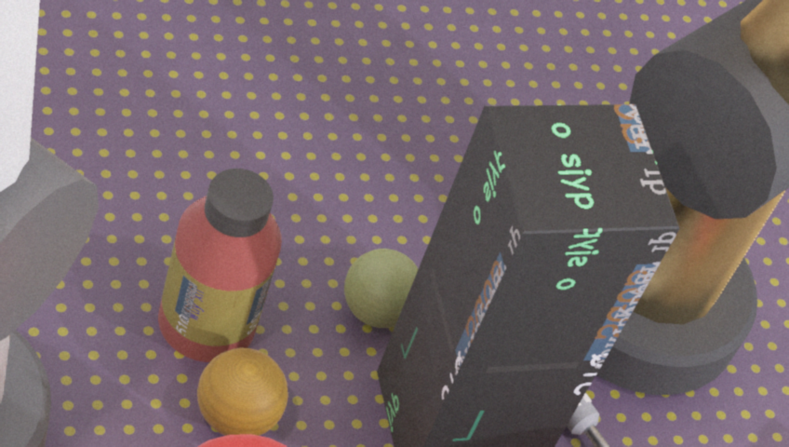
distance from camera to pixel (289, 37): 42 inches
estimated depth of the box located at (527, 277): 31 inches
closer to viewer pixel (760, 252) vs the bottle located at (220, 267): The bottle located at (220, 267)
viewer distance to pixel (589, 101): 43 inches
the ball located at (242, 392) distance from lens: 34 inches
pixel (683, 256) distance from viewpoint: 36 inches
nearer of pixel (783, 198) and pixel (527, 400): Pixel (527, 400)
